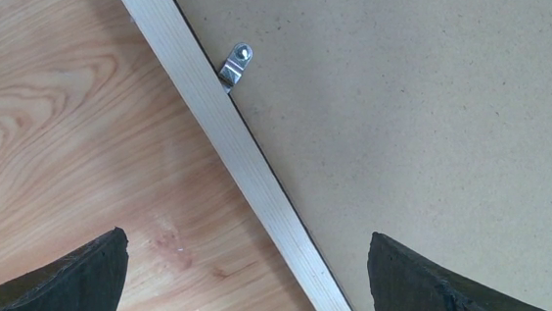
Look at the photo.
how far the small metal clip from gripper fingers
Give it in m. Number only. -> 0.090
